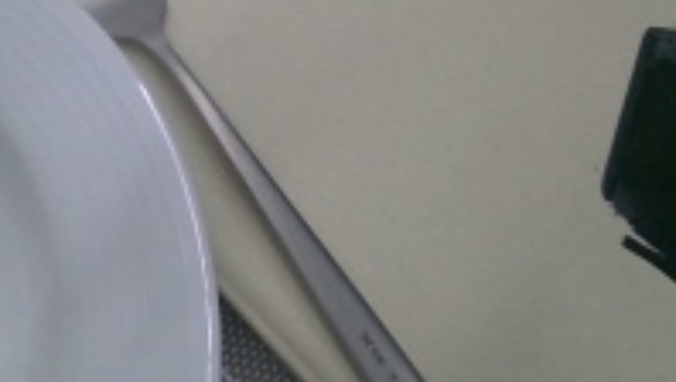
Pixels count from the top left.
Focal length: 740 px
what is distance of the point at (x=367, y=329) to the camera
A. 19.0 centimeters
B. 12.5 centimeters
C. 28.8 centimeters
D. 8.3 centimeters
A
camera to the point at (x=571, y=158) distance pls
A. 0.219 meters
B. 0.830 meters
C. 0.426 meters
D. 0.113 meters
A
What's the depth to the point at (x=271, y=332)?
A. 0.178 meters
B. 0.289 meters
A
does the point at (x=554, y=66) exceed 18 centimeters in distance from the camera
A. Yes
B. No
A
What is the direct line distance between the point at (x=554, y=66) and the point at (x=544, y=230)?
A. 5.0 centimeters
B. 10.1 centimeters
A
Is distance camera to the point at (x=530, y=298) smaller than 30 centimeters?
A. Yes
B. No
A
